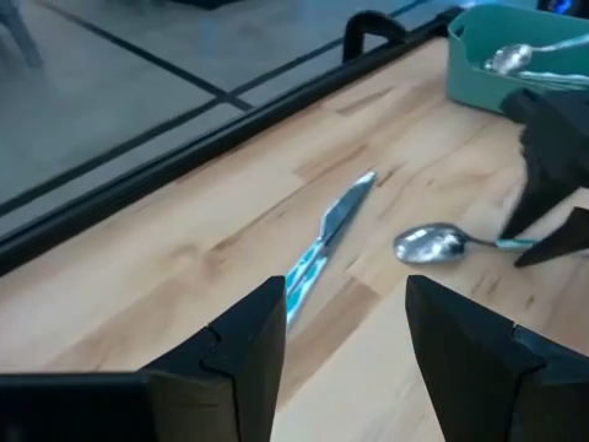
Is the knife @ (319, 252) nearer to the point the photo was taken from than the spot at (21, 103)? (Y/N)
Y
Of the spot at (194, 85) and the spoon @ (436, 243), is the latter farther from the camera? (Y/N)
N
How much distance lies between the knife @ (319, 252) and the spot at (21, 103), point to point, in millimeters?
2428 millimeters
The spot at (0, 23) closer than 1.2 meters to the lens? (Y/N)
N
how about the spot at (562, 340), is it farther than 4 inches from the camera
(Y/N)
Y
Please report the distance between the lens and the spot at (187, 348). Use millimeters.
66 millimeters
